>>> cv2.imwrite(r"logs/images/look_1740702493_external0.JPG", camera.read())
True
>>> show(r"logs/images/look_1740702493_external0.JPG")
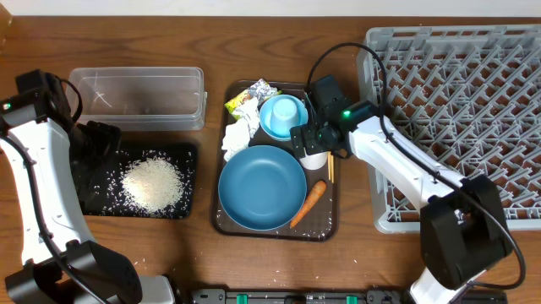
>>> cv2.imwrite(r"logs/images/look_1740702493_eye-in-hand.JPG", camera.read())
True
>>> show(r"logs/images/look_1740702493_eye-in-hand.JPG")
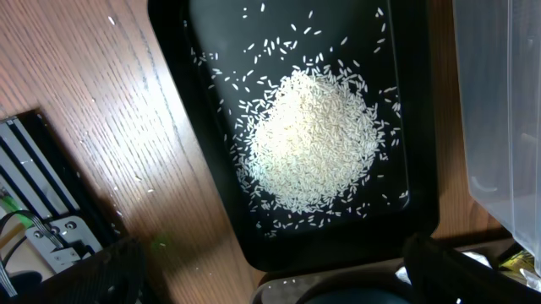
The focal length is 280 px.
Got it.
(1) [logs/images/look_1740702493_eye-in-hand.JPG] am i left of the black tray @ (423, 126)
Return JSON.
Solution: {"answer": true}
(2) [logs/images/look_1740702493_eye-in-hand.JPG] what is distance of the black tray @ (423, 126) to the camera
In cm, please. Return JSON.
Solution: {"answer_cm": 23.7}
